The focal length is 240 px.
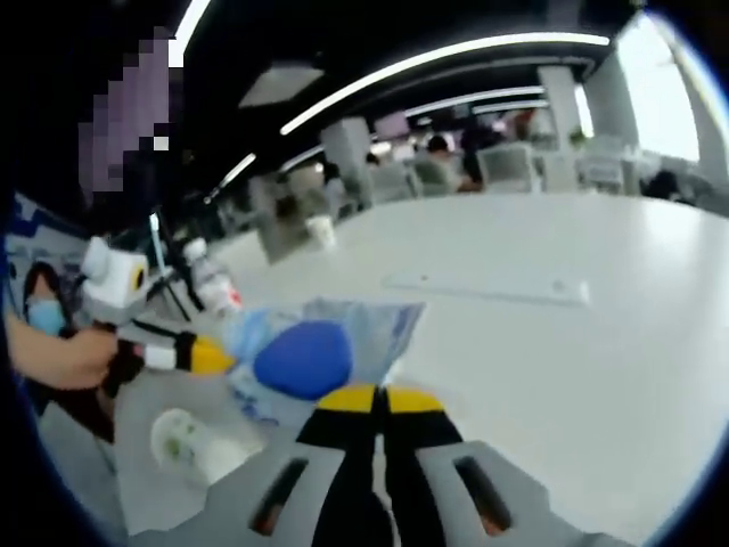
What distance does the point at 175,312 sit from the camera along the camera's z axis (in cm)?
123.6

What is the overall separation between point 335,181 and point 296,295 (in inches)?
104.15

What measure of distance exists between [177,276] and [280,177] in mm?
4577

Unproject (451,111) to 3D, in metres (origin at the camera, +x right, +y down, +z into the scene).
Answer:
(0.970, -2.125, 2.422)

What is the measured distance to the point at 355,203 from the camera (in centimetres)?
293.3

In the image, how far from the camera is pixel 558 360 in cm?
16.4

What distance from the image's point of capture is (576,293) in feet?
0.731

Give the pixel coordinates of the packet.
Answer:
[370, 325]

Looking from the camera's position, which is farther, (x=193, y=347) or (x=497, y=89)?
(x=497, y=89)

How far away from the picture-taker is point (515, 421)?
137 mm

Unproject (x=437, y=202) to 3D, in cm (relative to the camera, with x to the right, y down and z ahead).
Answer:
(22.5, -27.4, 81.9)

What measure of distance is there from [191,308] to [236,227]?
11.596ft

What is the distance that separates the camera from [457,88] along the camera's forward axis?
345.3 cm

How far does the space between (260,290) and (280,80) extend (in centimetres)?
312.3

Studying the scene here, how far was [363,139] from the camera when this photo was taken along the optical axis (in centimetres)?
413.8

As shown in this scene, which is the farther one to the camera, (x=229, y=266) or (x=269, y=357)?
(x=229, y=266)

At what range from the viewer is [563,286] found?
243 millimetres

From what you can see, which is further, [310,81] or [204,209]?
[204,209]
